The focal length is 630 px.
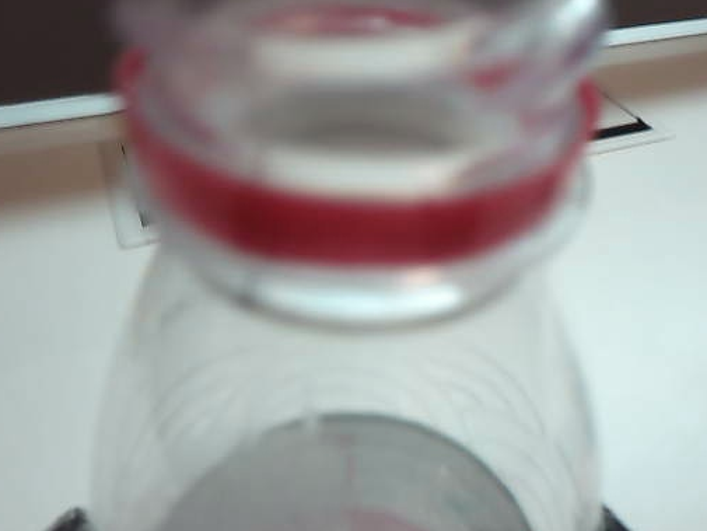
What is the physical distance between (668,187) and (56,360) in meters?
0.379

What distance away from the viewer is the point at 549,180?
0.421m

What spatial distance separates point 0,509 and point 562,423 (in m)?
0.224

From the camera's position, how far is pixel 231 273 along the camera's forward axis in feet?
1.138

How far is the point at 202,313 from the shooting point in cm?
32.1

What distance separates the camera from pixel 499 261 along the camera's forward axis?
0.356 metres

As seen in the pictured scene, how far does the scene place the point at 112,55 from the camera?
0.431m

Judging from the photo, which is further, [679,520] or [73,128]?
[73,128]

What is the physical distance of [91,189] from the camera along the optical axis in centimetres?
39.8

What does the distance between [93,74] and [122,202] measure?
106 millimetres

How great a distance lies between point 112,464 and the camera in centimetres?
25.6

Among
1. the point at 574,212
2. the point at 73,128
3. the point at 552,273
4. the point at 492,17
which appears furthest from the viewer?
the point at 492,17

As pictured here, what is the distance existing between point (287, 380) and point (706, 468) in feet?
0.602

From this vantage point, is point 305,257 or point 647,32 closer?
point 305,257

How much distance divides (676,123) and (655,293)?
0.211 metres

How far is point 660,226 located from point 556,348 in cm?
13.6

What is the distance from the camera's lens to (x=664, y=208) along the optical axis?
15.73 inches

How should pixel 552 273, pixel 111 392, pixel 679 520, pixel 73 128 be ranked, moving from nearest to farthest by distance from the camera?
pixel 679 520 < pixel 111 392 < pixel 552 273 < pixel 73 128

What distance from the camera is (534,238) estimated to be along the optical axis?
0.372 m

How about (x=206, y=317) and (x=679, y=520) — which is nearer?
(x=679, y=520)

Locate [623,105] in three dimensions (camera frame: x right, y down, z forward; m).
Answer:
(0.218, -0.129, 0.505)

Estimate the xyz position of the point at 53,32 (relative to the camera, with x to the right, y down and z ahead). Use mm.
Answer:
(-183, -143, 410)

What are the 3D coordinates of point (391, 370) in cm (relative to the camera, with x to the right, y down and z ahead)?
(1.8, 4.9, 29.3)
